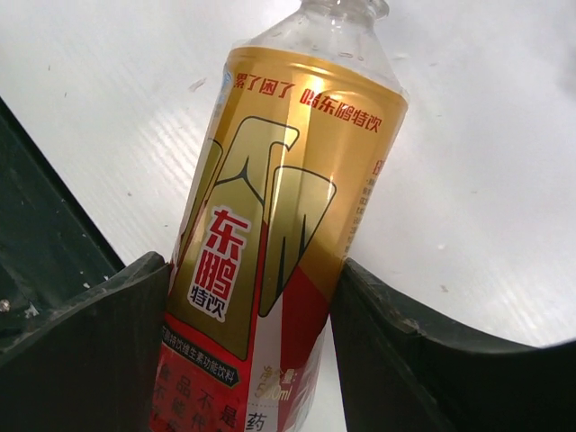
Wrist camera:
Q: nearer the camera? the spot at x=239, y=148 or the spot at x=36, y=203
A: the spot at x=239, y=148
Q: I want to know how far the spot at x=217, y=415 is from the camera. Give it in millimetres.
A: 115 millimetres
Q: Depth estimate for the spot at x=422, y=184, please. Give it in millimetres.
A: 216 millimetres
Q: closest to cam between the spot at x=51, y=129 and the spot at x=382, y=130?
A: the spot at x=382, y=130
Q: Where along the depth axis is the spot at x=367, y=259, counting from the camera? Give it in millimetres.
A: 224 millimetres
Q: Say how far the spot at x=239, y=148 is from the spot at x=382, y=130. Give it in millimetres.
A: 43 millimetres
